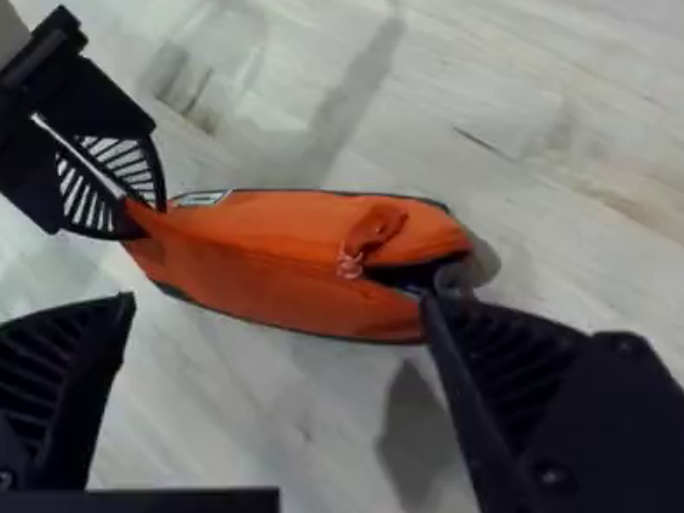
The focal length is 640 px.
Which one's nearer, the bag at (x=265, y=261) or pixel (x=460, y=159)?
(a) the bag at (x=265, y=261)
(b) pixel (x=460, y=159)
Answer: a
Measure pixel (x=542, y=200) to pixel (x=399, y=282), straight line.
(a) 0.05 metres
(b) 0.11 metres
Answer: b
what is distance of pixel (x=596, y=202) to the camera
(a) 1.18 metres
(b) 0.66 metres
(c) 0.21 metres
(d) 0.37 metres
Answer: d
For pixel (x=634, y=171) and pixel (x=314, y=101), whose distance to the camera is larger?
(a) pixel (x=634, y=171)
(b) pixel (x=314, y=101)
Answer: b
